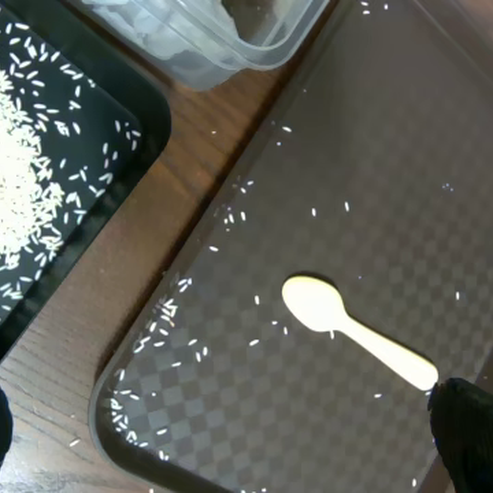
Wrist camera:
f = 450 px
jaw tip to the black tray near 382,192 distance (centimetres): 28
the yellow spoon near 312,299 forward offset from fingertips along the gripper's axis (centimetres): 20
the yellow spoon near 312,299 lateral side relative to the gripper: right
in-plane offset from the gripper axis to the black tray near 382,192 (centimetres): right: 13, down: 4
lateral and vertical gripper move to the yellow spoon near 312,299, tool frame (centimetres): right: 7, down: 10
